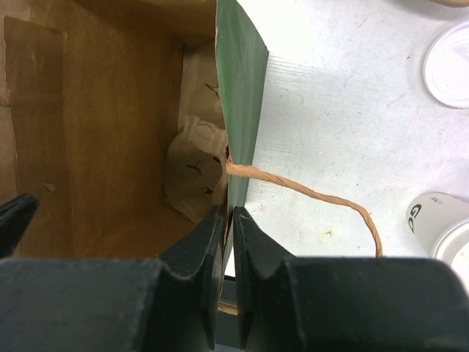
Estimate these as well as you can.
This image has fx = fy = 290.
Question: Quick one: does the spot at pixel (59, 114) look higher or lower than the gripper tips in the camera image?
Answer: Higher.

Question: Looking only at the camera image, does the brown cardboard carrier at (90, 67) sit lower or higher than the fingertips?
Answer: Higher.

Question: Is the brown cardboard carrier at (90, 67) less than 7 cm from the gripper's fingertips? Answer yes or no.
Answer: No.

